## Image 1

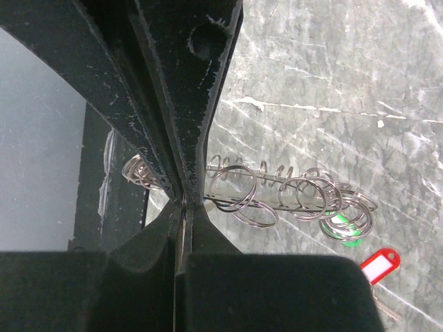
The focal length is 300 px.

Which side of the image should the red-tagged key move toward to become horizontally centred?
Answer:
Left.
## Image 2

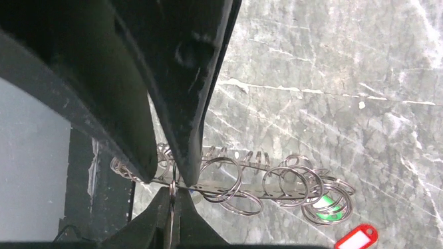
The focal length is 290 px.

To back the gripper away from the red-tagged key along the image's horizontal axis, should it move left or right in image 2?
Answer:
Left.
